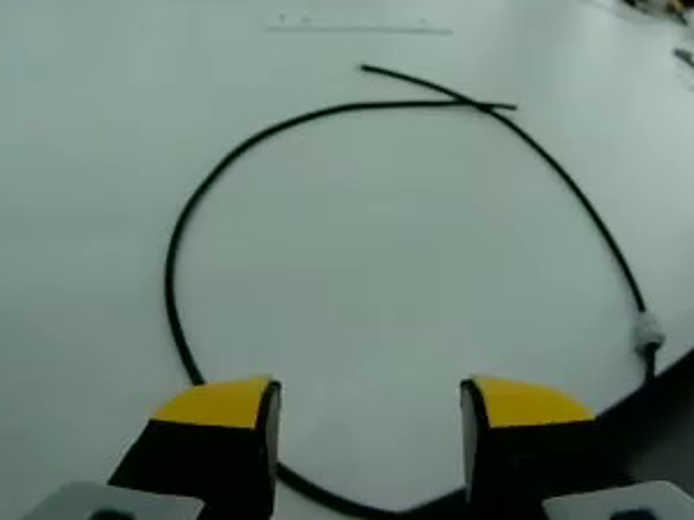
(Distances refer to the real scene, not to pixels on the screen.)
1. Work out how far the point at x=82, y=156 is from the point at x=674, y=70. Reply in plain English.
The distance of the point at x=82, y=156 from the point at x=674, y=70 is about 107.8 centimetres.
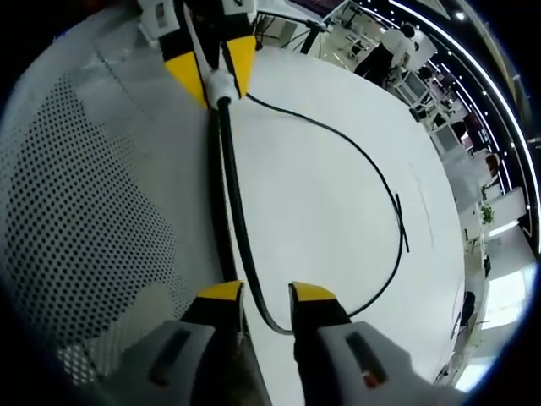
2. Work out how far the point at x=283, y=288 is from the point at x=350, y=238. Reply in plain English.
The distance of the point at x=283, y=288 from the point at x=350, y=238 is about 13.8 centimetres.
